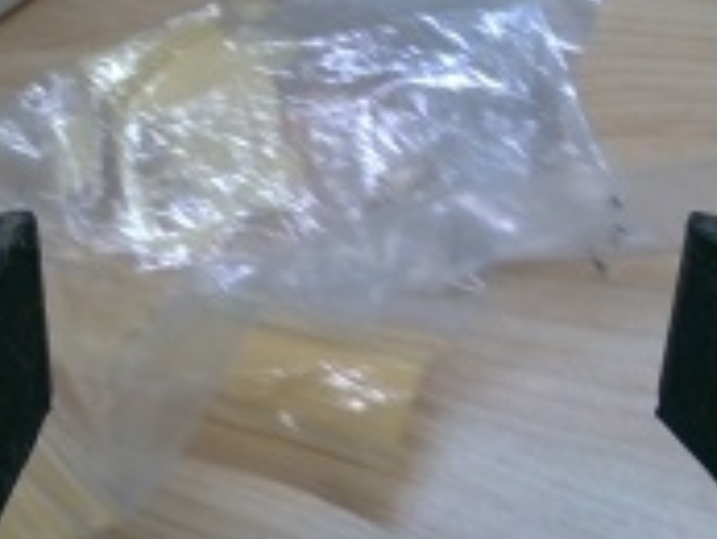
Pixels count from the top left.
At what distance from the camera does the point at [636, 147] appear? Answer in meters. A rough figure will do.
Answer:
0.20 m
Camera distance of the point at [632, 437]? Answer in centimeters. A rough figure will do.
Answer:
16 cm
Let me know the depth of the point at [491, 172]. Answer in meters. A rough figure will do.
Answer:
0.20 m
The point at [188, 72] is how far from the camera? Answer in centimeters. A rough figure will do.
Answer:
22 cm
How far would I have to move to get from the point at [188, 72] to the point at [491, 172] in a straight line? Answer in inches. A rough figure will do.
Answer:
3 in
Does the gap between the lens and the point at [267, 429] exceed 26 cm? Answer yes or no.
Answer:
no
